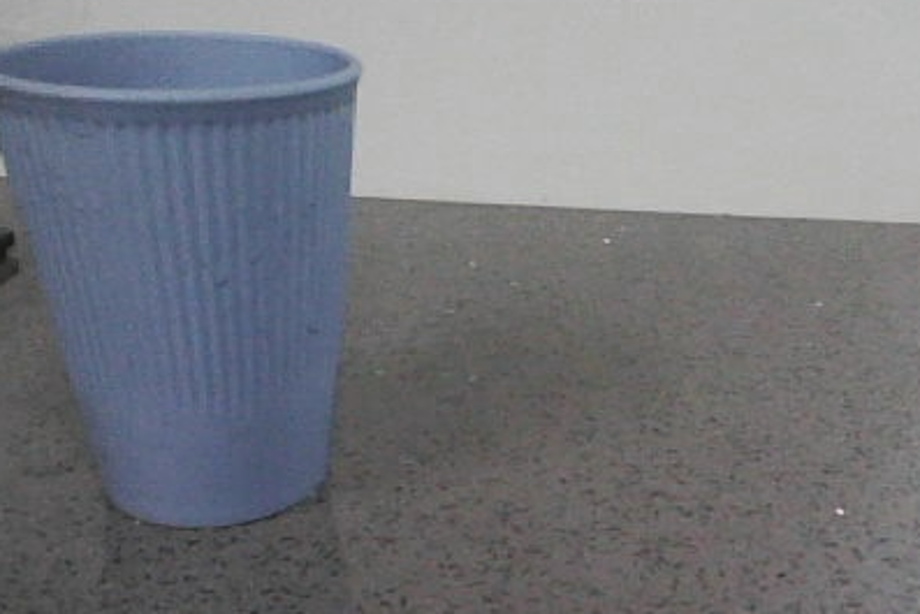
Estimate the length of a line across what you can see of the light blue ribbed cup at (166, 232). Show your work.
Physical span ~ 12.4 cm
Edge pixels: (166, 33), (166, 524)
Span in the image = 524 - 33 = 491 px
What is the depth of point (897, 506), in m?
0.308
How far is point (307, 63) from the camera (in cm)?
28.5
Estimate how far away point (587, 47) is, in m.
0.527
